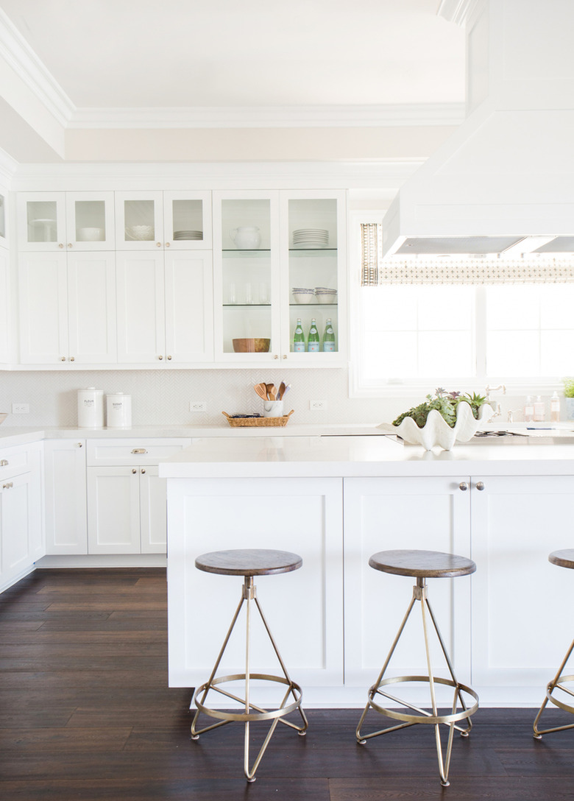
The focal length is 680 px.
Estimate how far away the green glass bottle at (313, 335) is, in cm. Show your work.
Opposite edges: (313, 319), (313, 352)
Real span ≈ 21.9 cm
Span in the image = 352 − 319 = 33 px
Depth = focal length × real span ÷ span in the image = 680 × 21.9 ÷ 33 = 451.3 cm
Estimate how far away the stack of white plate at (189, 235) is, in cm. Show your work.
Opposite edges: (173, 235), (202, 235)
Real span ≈ 19.3 cm
Span in the image = 202 − 173 = 29 px
Depth = focal length × real span ÷ span in the image = 680 × 19.3 ÷ 29 = 452.6 cm
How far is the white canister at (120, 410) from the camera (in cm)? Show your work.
Opposite edges: (119, 392), (119, 428)
Real span ≈ 23.8 cm
Span in the image = 428 − 392 = 36 px
Depth = focal length × real span ÷ span in the image = 680 × 23.8 ÷ 36 = 449.6 cm
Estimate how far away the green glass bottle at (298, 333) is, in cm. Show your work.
Opposite edges: (299, 318), (299, 352)
Real span ≈ 22.5 cm
Span in the image = 352 − 318 = 34 px
Depth = focal length × real span ÷ span in the image = 680 × 22.5 ÷ 34 = 450.0 cm
